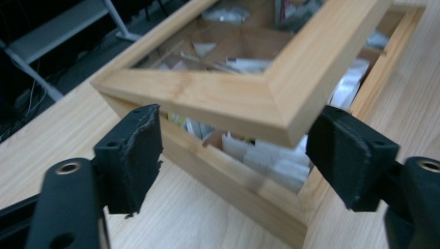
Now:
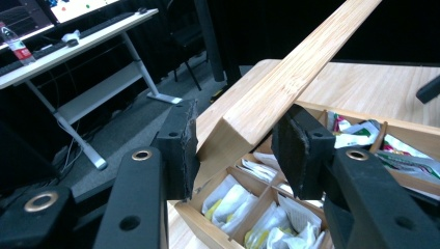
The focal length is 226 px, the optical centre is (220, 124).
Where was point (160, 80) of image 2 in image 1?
[130, 19]
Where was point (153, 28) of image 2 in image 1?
out of view
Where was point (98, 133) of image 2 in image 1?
[63, 76]
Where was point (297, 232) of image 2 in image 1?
hidden
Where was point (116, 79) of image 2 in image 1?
[77, 13]
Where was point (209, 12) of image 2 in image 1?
out of view
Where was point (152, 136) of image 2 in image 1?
hidden
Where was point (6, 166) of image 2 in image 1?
out of view
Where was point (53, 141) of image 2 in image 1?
[11, 83]
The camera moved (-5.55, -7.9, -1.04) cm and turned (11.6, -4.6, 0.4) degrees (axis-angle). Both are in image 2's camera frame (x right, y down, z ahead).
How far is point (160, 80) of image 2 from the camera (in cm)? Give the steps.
Same point in image 1: (130, 19)
Lens distortion: small
Without the rotation = (130, 19) rotated by (-11.6, 4.6, -0.4) degrees = (155, 73)
Parallax in y = 73 − 80 = -7 px, too small to triangulate
Depth by eye ≈ 233.5 cm
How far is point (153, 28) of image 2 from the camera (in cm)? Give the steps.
Same point in image 1: out of view, so can't triangulate
Depth by eye ≈ 207.6 cm
